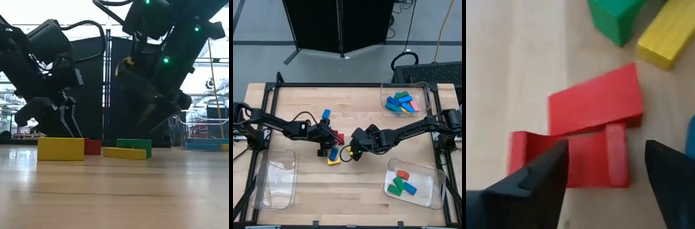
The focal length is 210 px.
Aligning the TCP with the red arch block @ 587,158 requires a shift to the left.
Measured left/right from the fingertips, the red wedge @ 597,101 sits 6 millimeters left.
The red wedge @ 597,101 is at a depth of 117 millimeters.
